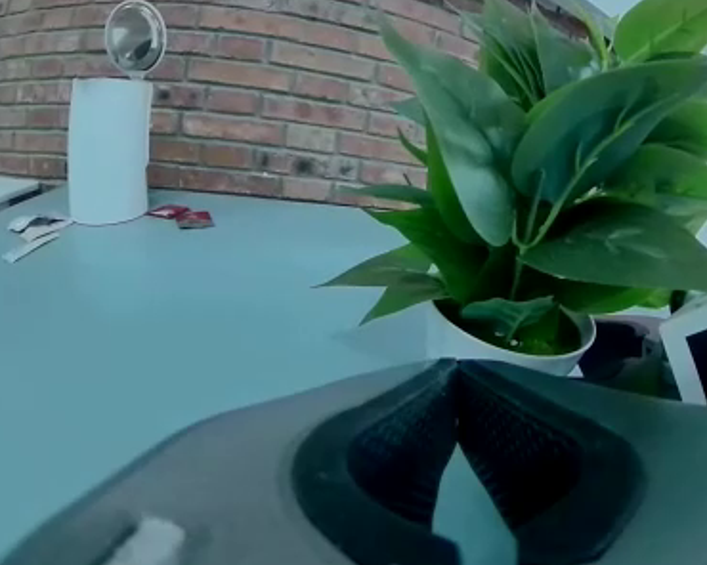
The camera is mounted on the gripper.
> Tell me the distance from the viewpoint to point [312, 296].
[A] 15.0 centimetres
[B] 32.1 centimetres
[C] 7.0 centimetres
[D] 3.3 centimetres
[B] 32.1 centimetres
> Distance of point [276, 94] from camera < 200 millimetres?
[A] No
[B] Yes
[A] No
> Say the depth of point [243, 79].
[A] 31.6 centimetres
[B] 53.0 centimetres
[B] 53.0 centimetres
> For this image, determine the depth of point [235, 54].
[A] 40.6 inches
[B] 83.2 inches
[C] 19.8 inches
[C] 19.8 inches
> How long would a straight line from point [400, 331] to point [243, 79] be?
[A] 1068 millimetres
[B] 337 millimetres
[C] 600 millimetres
[C] 600 millimetres
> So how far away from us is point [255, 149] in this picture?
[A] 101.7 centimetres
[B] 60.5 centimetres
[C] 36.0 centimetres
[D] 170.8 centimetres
[B] 60.5 centimetres
